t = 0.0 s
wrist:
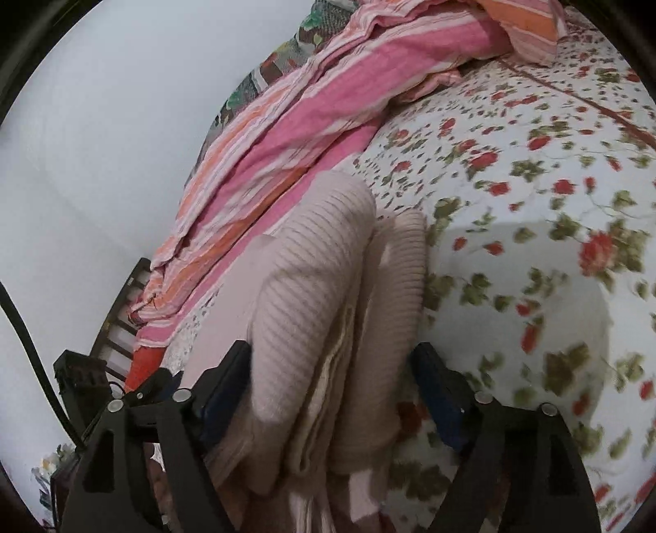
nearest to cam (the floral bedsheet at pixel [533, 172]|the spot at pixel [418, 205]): the floral bedsheet at pixel [533, 172]
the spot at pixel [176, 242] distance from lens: 60 centimeters
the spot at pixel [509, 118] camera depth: 14 centimeters
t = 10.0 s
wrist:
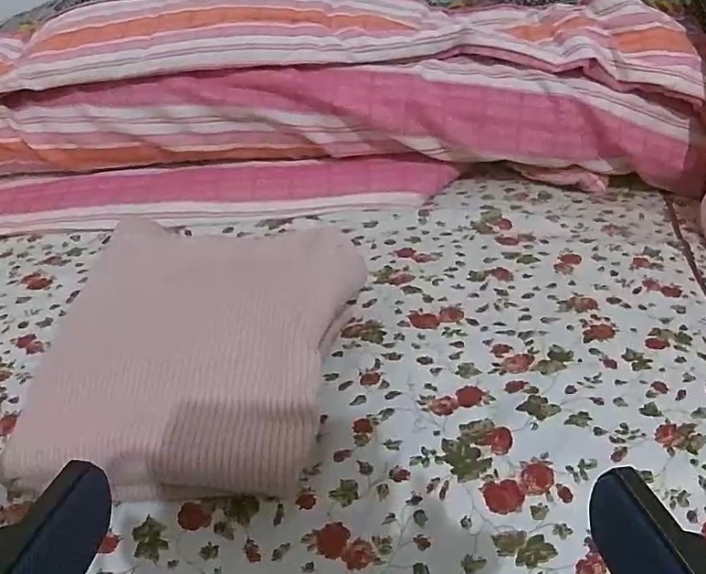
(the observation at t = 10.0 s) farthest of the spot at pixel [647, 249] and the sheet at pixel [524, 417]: the spot at pixel [647, 249]
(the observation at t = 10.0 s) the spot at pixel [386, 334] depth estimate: 40 centimeters
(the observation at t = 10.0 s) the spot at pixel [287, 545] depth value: 27 centimeters
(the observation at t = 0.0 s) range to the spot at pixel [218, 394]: 7 centimeters
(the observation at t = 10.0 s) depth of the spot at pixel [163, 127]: 59 centimeters
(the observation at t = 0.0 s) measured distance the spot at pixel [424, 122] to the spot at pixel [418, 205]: 17 centimeters
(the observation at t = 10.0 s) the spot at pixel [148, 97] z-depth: 57 centimeters
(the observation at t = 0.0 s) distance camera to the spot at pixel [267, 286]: 9 centimeters
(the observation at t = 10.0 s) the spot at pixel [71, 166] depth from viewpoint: 62 centimeters
